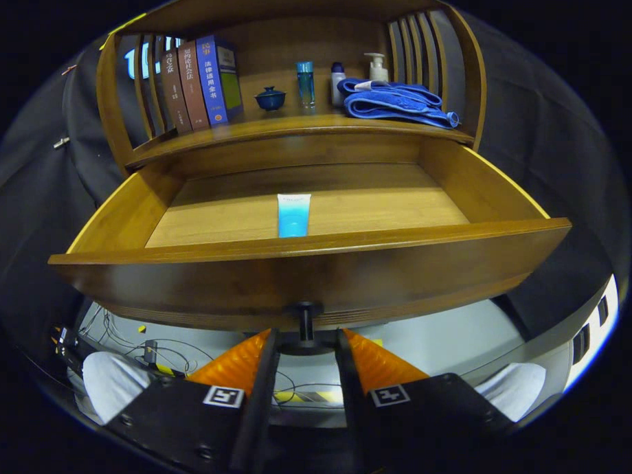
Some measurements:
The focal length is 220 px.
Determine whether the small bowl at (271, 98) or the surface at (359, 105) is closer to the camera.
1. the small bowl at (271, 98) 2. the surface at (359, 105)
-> 2
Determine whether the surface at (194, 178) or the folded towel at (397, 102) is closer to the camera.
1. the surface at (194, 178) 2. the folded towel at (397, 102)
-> 2
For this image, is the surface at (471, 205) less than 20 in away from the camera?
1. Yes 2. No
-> 1
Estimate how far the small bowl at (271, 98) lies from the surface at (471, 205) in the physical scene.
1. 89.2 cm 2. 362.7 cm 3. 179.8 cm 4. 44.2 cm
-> 4
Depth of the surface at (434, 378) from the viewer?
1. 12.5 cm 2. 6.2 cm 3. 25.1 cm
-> 2
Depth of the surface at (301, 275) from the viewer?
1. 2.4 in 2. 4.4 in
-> 2
